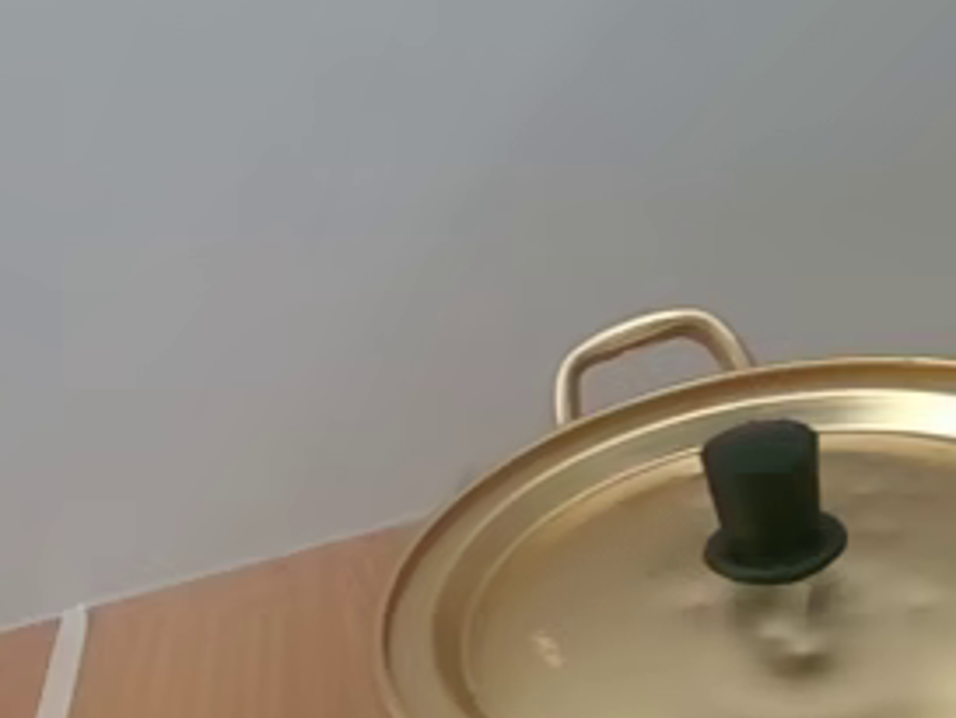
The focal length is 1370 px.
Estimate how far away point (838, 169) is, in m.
0.443
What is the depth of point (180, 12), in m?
0.417
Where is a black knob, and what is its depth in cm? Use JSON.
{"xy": [765, 488], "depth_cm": 26.2}
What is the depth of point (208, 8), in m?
0.416
